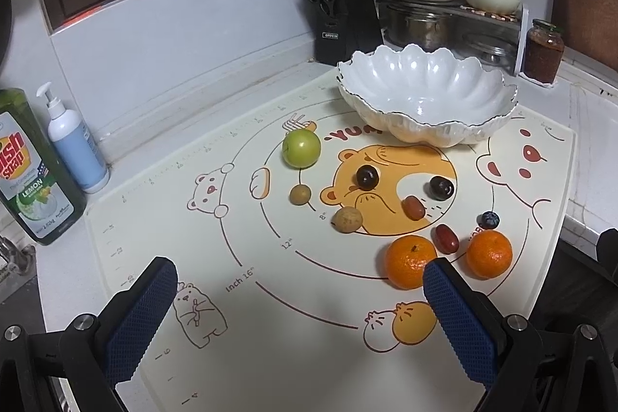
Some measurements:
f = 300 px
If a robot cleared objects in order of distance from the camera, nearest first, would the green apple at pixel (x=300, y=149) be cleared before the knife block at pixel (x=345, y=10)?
Yes.

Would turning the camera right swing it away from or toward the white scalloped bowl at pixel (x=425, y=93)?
Toward.

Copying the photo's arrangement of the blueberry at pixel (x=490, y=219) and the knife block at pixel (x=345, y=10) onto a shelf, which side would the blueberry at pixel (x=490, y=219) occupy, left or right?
Right.

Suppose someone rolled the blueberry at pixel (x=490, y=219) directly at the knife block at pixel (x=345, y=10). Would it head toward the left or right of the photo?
Left.

